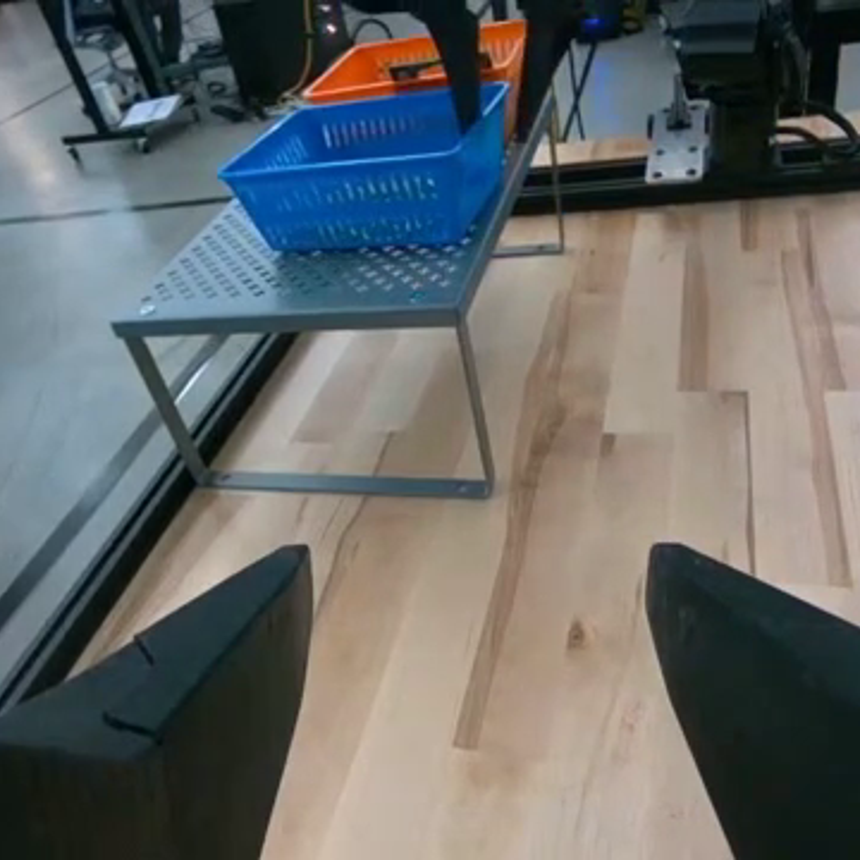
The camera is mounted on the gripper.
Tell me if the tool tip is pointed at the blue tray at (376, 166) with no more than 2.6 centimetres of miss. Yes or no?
no
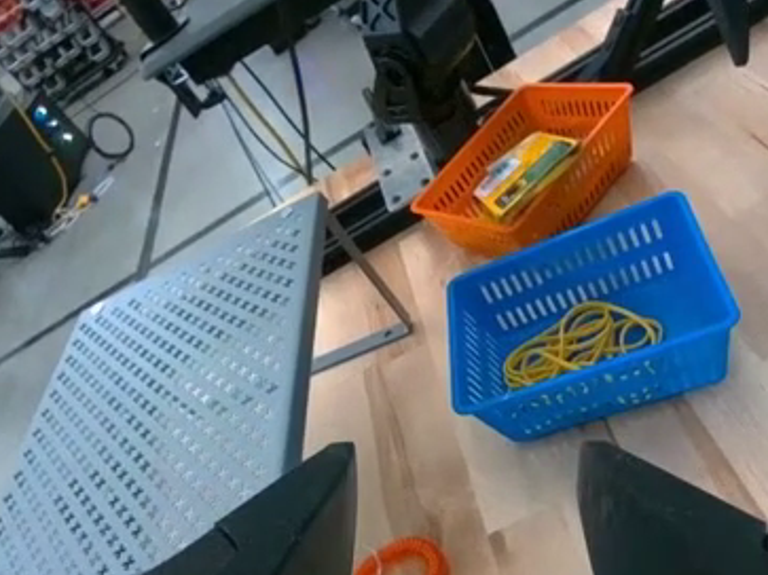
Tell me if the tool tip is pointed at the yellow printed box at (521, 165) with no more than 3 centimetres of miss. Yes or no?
no
